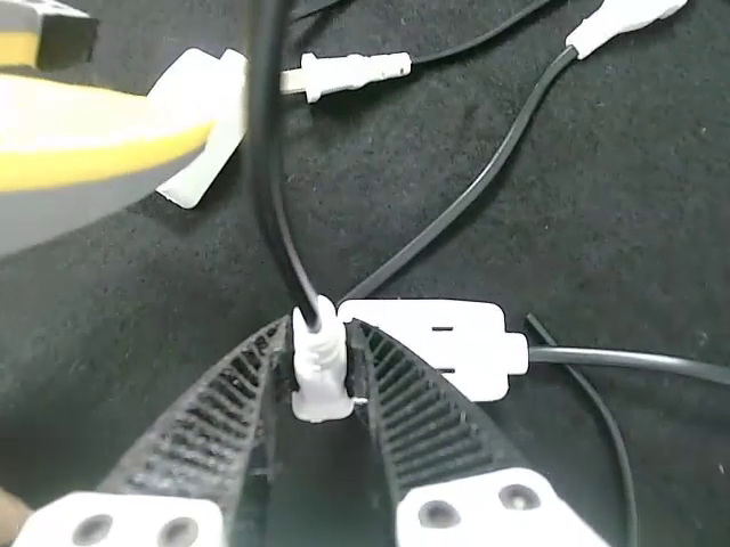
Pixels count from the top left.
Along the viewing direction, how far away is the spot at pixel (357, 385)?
12.0 centimetres

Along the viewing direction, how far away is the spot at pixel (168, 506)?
7.5 centimetres

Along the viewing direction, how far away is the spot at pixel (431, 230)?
17.3 centimetres

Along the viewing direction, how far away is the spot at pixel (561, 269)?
16.7 centimetres

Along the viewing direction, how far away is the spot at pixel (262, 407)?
9.8 centimetres

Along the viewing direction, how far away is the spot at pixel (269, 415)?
9.9 centimetres

